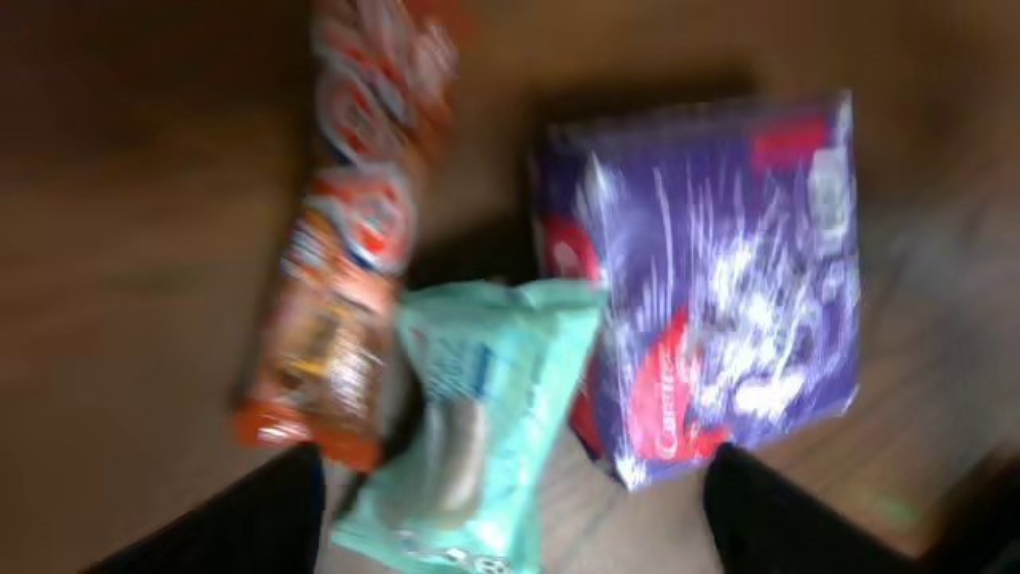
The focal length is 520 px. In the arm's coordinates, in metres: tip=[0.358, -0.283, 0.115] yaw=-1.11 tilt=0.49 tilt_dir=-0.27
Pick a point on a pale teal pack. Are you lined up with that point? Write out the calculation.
Pale teal pack: pixel (498, 340)
Where the gripper would land: (423, 362)
Offset right in the picture ≈ 0.023 m
Offset up in the picture ≈ 0.009 m
Picture right, in the arm's axes = (cos(yaw), sin(yaw)) = (cos(-1.11), sin(-1.11)) = (0.445, -0.896)
Picture up, in the arm's axes = (-sin(yaw), cos(yaw)) = (0.896, 0.445)
Move = offset right × picture right + offset up × picture up = 0.023 × (0.445, -0.896) + 0.009 × (0.896, 0.445) = (0.018, -0.017) m
Target = tip + move = (0.358, -0.283) + (0.018, -0.017) = (0.376, -0.300) m
Distance to move = √(0.018² + (-0.017)²) = 0.025 m
Lined up (within 0.02 m)? 0.025 ≥ 0.02, so no
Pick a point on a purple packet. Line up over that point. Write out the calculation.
Purple packet: pixel (695, 201)
Where the gripper would land: (423, 362)
Offset right in the picture ≈ 0.084 m
Offset up in the picture ≈ 0.055 m
Picture right, in the arm's axes = (cos(yaw), sin(yaw)) = (cos(-1.11), sin(-1.11)) = (0.445, -0.896)
Picture up, in the arm's axes = (-sin(yaw), cos(yaw)) = (0.896, 0.445)
Move = offset right × picture right + offset up × picture up = 0.084 × (0.445, -0.896) + 0.055 × (0.896, 0.445) = (0.087, -0.051) m
Target = tip + move = (0.358, -0.283) + (0.087, -0.051) = (0.445, -0.334) m
Distance to move = √(0.087² + (-0.051)²) = 0.101 m
Lined up already (within 0.02 m)? 0.101 ≥ 0.02, so no
